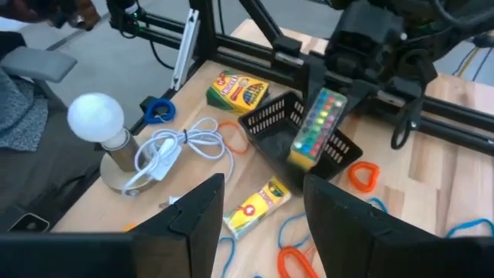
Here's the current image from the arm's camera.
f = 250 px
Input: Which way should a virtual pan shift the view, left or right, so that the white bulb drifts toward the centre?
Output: left
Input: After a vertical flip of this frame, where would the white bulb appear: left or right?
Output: left
